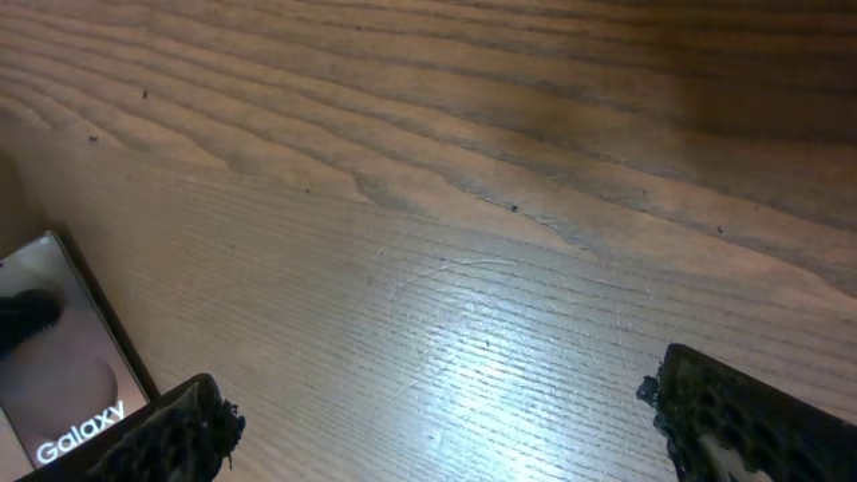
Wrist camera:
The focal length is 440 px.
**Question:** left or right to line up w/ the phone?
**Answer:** Left

